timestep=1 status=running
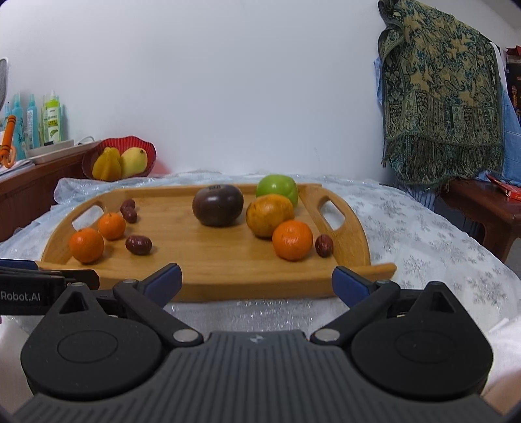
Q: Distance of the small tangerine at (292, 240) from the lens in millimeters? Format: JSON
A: {"result_mm": 223}
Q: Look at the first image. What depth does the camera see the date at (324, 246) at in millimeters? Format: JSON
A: {"result_mm": 231}
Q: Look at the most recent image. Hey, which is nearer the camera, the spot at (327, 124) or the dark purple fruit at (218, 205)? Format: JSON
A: {"result": "dark purple fruit at (218, 205)"}
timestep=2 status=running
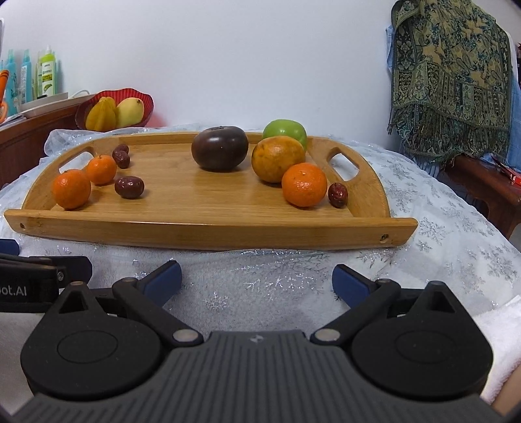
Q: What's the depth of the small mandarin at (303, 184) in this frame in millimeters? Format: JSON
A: {"result_mm": 196}
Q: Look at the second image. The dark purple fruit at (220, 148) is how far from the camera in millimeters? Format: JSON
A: {"result_mm": 251}
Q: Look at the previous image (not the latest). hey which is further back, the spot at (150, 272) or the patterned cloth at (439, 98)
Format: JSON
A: {"result": "patterned cloth at (439, 98)"}
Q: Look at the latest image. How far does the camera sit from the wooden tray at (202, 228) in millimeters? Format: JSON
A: {"result_mm": 153}
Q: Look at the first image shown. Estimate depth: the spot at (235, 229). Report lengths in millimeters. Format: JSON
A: {"result_mm": 295}
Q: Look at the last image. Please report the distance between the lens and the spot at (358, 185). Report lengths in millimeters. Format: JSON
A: {"result_mm": 221}
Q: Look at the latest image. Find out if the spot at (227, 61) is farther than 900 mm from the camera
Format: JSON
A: {"result": false}
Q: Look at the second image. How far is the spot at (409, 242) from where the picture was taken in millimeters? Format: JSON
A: {"result_mm": 186}
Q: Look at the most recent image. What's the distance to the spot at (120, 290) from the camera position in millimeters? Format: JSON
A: {"result_mm": 76}
